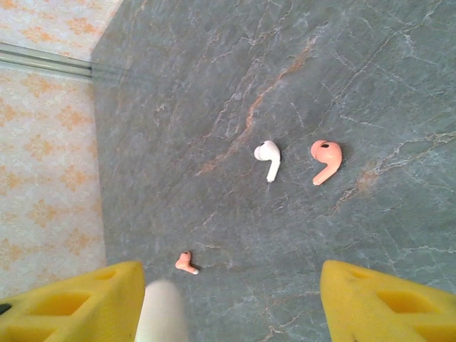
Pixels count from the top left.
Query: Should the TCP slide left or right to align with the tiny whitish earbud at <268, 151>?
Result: right
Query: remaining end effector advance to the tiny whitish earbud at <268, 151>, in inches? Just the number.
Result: 5.2
